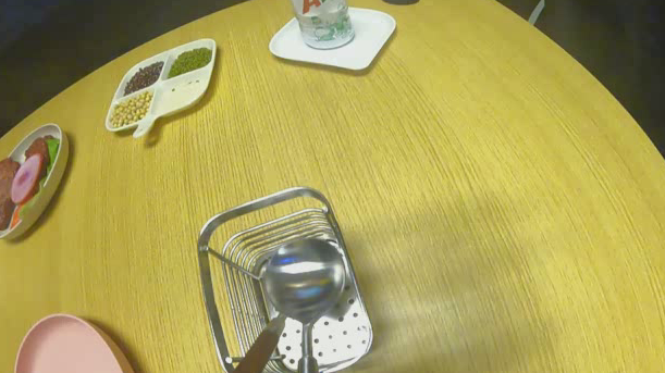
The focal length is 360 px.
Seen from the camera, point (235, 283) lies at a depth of 9 inches.
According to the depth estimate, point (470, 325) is 9 inches from the camera.
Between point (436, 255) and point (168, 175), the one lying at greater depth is point (168, 175).
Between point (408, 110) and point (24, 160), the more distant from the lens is point (24, 160).
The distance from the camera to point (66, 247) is 13 inches.
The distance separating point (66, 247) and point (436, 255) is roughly 15 inches.
